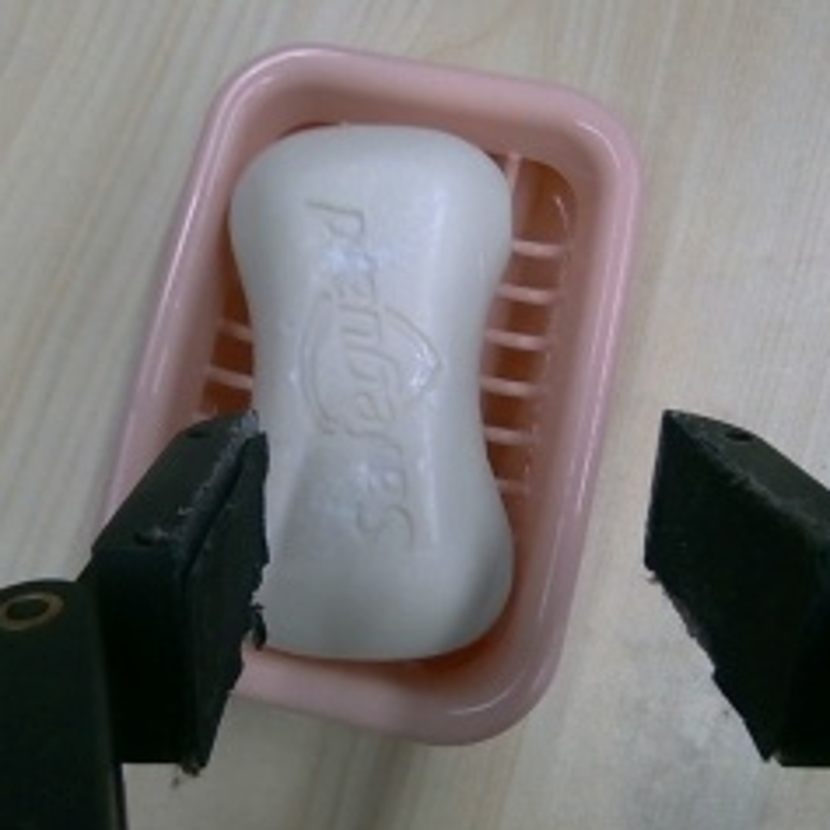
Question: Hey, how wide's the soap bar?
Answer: roughly 1.5in

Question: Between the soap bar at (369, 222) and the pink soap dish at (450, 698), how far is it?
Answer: Estimated: 3.2in.

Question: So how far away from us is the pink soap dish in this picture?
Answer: It's 5.1in away.

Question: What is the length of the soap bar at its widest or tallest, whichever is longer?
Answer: I'd guess 3.5in.

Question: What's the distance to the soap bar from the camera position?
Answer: I'd say 4.9in.

